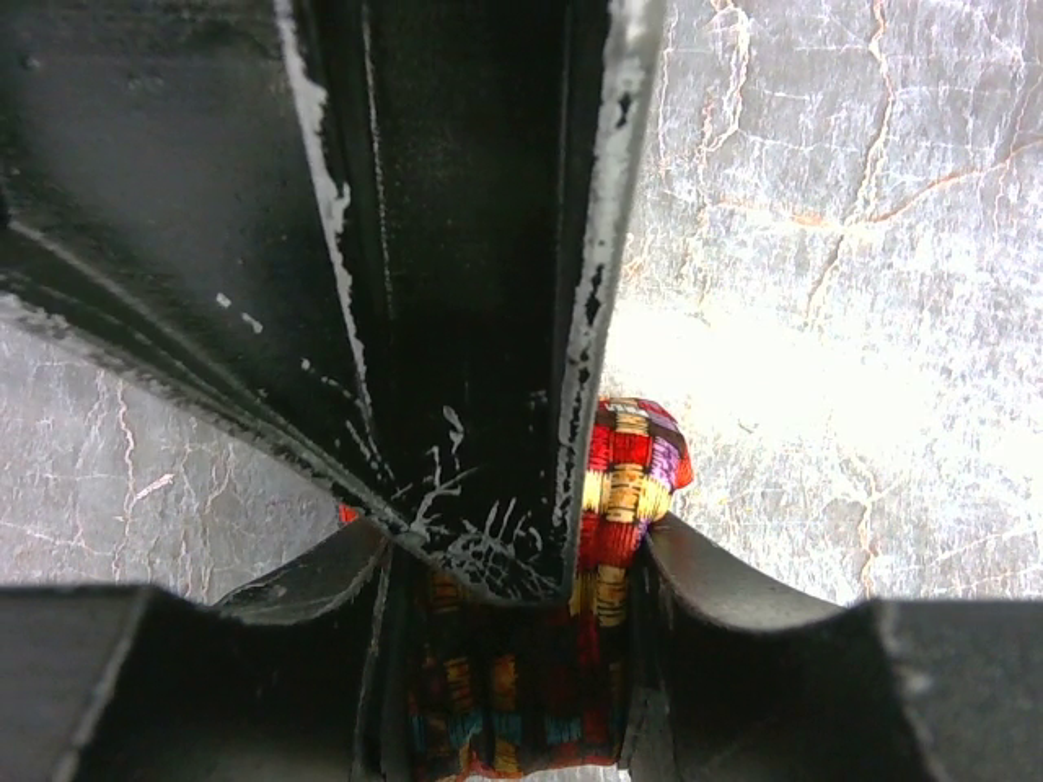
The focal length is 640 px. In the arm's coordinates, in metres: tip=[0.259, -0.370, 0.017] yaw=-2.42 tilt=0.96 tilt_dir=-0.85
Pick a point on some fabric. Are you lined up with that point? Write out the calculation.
Fabric: pixel (519, 691)
Spot straight below the gripper: (524, 471)
Offset right in the picture: about -0.001 m
Offset up in the picture: about -0.033 m
Picture right, in the arm's axes = (cos(yaw), sin(yaw)) = (cos(-2.42), sin(-2.42)) = (-0.751, -0.661)
Picture up, in the arm's axes = (-sin(yaw), cos(yaw)) = (0.661, -0.751)
Move = offset right * picture right + offset up * picture up = -0.001 * (-0.751, -0.661) + (-0.033) * (0.661, -0.751) = (-0.021, 0.025) m
New position = tip + move = (0.259, -0.370) + (-0.021, 0.025) = (0.238, -0.345) m
Distance to move = sqrt((-0.021)^2 + 0.025^2) = 0.033 m
Lined up (within 0.02 m)? 0.033 >= 0.02, so no
